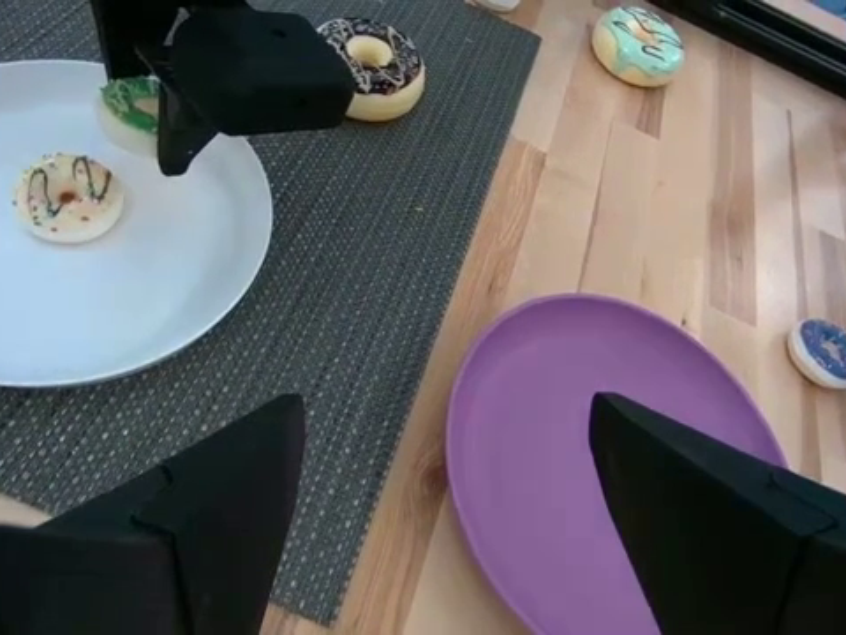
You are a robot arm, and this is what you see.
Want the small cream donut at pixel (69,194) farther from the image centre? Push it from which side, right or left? Right.
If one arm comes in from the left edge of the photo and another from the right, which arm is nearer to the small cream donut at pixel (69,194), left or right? Left.
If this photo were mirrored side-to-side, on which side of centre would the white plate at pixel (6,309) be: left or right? Right.
